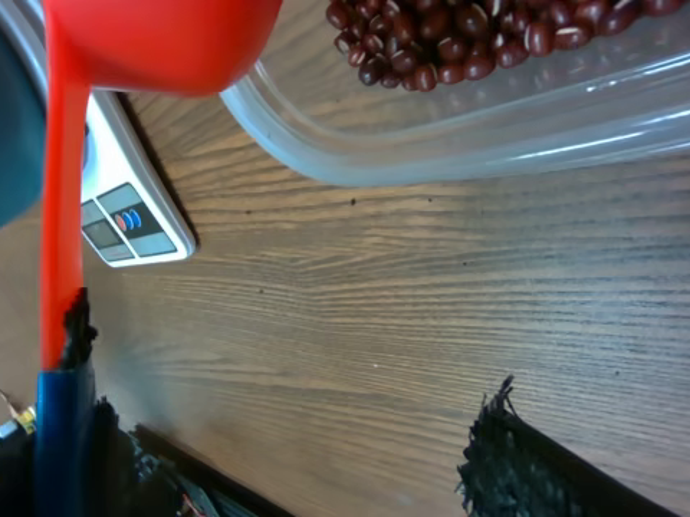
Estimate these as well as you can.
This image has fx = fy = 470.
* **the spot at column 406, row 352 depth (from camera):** 240 millimeters
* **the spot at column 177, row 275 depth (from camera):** 359 millimeters
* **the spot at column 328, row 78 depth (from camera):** 185 millimeters
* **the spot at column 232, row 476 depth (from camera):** 535 millimeters
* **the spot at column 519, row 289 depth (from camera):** 183 millimeters
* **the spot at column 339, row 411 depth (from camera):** 309 millimeters
